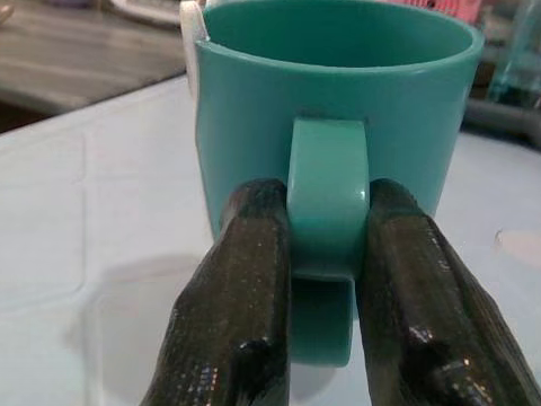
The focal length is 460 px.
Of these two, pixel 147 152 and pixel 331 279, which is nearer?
pixel 331 279

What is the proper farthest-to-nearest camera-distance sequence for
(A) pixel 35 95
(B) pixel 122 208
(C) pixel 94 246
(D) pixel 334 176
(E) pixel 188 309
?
(A) pixel 35 95, (B) pixel 122 208, (C) pixel 94 246, (D) pixel 334 176, (E) pixel 188 309

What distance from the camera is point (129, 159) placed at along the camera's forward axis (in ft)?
1.109

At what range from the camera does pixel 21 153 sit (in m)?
0.325

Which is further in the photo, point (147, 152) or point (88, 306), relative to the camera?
point (147, 152)

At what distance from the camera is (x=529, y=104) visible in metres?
0.534

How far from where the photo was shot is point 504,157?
0.463m

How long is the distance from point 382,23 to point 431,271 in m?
0.143

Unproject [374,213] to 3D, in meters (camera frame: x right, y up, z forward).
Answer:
(0.018, -0.002, 0.079)

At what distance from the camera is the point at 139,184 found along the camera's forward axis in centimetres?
30.6

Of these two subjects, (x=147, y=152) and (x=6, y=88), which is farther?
(x=6, y=88)

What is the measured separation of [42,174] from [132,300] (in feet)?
0.466

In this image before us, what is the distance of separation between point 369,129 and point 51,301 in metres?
0.164

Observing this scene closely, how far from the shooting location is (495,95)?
0.562 m

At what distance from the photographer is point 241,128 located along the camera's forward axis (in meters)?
0.117

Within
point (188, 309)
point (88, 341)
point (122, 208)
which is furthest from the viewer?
point (122, 208)

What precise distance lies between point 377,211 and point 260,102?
44 mm

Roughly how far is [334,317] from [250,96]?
0.178 feet

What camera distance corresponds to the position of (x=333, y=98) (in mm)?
101

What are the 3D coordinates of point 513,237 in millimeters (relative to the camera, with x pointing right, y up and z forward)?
(170, -24, 316)

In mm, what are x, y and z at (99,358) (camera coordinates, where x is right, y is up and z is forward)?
(-65, -59, 179)

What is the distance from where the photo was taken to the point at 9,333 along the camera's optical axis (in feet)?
0.605

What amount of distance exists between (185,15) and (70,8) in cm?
90.4
